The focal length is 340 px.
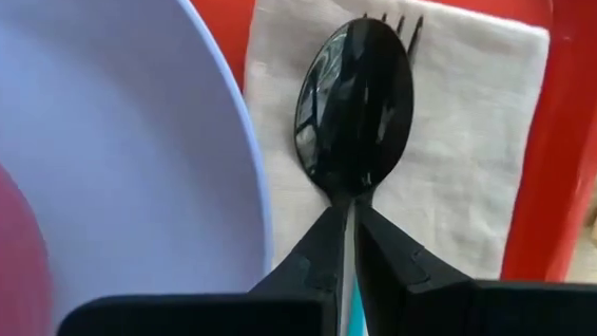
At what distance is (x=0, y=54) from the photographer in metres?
0.12

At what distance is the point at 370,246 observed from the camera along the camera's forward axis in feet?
0.25

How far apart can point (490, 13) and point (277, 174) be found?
4.37 inches

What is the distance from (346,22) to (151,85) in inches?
2.85

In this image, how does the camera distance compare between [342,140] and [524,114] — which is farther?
[524,114]

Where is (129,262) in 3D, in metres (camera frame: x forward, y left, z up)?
(0.136, 0.066, -0.037)

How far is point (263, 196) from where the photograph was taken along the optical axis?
0.373 ft

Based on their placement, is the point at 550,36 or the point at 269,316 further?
the point at 550,36

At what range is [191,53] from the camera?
0.11 meters

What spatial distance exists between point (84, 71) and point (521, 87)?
17.0 centimetres

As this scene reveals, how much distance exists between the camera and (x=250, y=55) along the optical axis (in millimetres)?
123

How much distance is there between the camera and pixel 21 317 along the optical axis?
5.30 inches

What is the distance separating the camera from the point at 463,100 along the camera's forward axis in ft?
0.46

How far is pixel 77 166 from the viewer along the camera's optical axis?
130 millimetres

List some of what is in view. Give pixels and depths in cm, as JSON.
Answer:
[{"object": "fork", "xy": [416, 38], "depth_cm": 13.2}, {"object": "spoon", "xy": [351, 112], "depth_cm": 11.8}]

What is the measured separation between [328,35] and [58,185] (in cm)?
11.6

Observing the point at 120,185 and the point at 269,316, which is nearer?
the point at 269,316

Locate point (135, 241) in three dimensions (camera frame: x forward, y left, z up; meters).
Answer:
(0.135, 0.063, -0.028)
